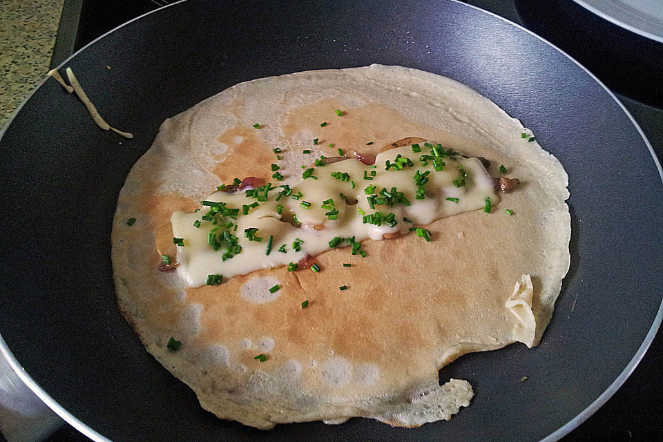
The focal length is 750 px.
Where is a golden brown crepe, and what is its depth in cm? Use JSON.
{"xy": [385, 286], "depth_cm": 32.9}
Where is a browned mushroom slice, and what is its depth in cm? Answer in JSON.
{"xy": [402, 143], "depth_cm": 37.2}
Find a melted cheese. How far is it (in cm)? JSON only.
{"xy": [317, 217], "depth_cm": 33.5}
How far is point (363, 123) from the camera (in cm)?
38.9
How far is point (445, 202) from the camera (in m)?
0.350
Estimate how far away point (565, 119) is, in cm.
37.7
